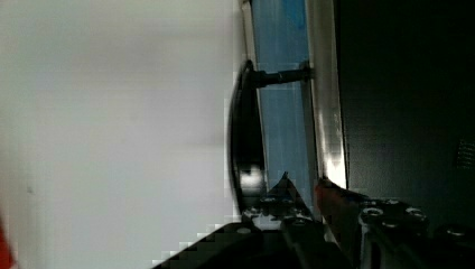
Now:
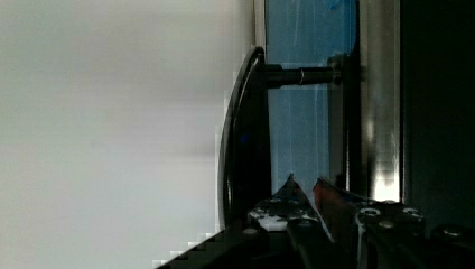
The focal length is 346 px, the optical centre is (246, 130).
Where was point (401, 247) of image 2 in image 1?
on the gripper
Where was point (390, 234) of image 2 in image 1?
on the gripper
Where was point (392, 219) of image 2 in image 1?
on the gripper
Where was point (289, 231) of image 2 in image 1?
on the gripper
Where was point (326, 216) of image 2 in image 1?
on the gripper
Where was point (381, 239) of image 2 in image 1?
on the gripper
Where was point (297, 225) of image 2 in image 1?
on the gripper
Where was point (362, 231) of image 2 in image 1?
on the gripper
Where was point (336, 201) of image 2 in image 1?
on the gripper
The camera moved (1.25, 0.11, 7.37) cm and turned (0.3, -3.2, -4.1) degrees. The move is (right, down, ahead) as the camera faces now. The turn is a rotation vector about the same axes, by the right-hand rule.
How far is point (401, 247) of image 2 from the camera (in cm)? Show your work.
Same point in image 1: it moves with the camera, so can't triangulate
Depth: about 9.4 cm
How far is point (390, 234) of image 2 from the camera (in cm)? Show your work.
Same point in image 1: it moves with the camera, so can't triangulate
Depth: about 10.7 cm
